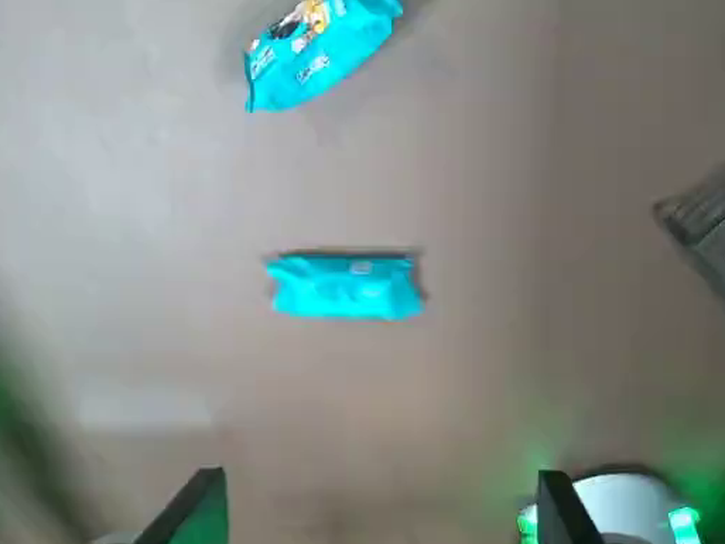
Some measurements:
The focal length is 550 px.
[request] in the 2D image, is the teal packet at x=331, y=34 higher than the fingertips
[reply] Yes
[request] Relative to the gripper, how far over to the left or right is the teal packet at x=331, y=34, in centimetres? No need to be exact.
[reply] Left by 4 centimetres
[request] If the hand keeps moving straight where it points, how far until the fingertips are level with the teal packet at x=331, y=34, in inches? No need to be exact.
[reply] Roughly 8 inches
